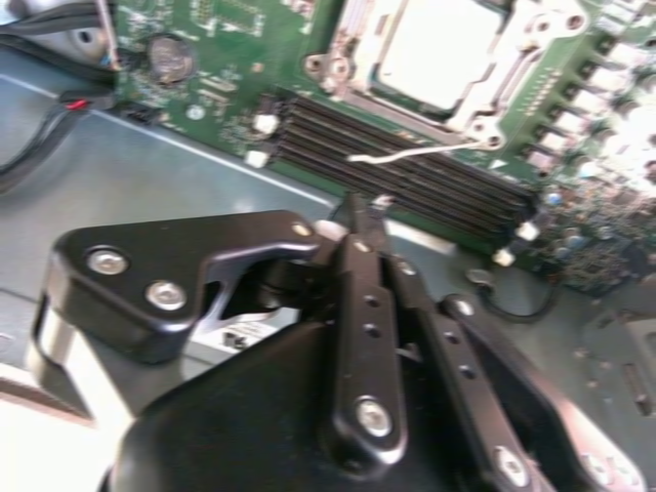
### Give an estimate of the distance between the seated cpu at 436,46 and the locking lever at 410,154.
Roughly 53 mm.

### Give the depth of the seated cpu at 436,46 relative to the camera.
169 mm, roughly.

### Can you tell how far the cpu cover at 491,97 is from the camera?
Somewhere near 180 mm.

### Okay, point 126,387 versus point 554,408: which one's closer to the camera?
Point 126,387 sits closer.

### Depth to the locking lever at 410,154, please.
207 mm, roughly.

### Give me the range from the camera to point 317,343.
It's about 82 mm away.

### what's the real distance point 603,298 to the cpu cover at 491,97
Looks like 151 mm.

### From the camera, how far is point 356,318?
Point 356,318 sits about 83 mm away.

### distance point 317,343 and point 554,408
55 mm

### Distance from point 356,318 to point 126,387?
I'd say 43 mm.

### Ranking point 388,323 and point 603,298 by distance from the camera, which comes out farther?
My answer is point 603,298.

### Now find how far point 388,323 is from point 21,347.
Approximately 109 mm.

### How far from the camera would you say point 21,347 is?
It's about 118 mm away.

